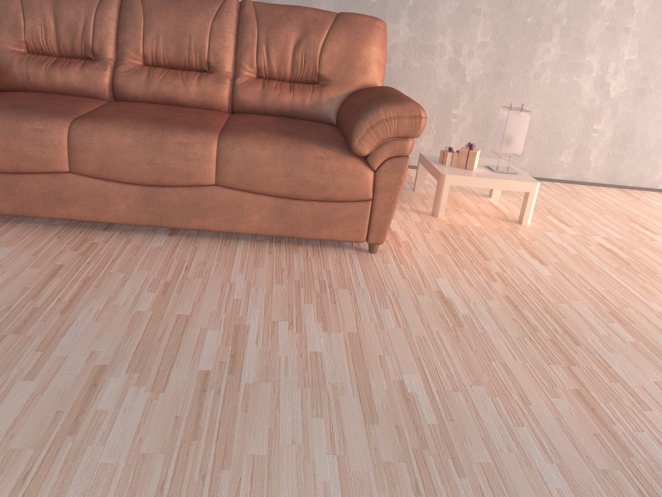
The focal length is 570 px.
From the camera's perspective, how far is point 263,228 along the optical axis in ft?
7.77

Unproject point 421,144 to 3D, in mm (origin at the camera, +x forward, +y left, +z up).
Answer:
(4069, -640, 736)

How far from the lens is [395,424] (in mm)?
1418

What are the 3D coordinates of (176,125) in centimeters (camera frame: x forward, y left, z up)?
(228, 61, 49)

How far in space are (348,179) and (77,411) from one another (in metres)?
1.34

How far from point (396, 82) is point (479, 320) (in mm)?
2345

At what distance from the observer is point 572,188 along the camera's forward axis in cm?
410

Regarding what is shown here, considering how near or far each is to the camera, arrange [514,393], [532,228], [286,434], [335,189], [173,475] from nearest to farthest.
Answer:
[173,475] → [286,434] → [514,393] → [335,189] → [532,228]

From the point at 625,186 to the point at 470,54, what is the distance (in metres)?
1.58

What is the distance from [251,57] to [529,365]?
1.92 meters

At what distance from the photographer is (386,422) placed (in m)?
1.42

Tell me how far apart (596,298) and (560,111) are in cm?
219

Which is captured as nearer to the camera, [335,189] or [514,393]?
[514,393]

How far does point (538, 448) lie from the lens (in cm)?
140

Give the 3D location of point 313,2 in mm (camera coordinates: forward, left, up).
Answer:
(3669, 114, 1570)

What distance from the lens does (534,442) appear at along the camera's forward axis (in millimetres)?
1412

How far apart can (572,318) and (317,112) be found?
1.49m

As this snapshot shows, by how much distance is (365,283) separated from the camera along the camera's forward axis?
2.18m

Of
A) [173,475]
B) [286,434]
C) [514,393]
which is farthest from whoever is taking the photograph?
[514,393]

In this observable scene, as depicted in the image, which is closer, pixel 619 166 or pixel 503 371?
pixel 503 371

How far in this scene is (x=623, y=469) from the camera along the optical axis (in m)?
1.36

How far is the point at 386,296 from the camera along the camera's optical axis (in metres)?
2.10

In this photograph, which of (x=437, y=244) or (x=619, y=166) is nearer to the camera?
(x=437, y=244)
